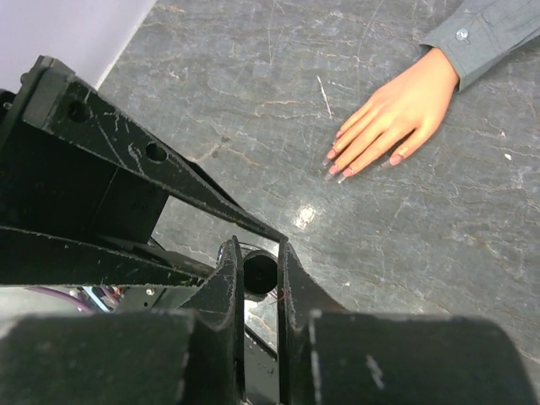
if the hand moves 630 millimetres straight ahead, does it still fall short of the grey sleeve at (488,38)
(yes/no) No.
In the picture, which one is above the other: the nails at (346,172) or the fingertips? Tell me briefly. The nails at (346,172) appears above the fingertips in the picture.
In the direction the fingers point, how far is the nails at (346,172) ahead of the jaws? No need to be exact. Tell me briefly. 210 millimetres.
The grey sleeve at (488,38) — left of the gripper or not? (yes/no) No.
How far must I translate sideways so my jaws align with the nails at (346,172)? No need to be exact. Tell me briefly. Roughly 99 millimetres to the right.
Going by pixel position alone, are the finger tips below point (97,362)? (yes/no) No.
